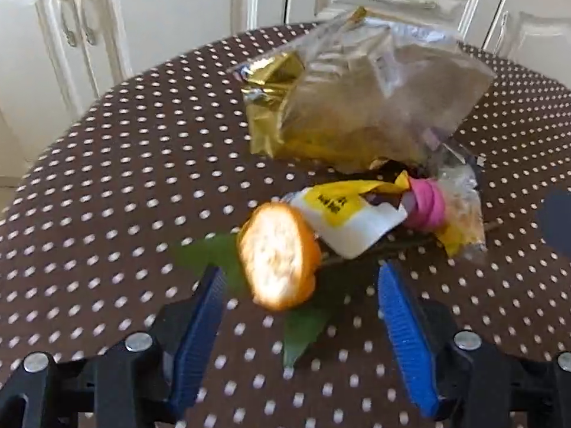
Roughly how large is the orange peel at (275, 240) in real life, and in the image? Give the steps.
True span ≈ 4.2 cm
Opposite edges: (263, 204), (297, 306)
Span in the image = √((297 - 263)² + (306 - 204)²) = 108 px
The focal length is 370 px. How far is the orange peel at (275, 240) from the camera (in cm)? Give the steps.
Distance = focal length · true span / span in the image = 370 · 4.2 / 108 = 14.4 cm
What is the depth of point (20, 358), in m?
0.111
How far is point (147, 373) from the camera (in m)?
0.066
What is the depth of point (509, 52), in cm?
65.5
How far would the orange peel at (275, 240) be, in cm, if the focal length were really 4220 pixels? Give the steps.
Distance = focal length · true span / span in the image = 4220 · 4.2 / 108 = 164.1 cm
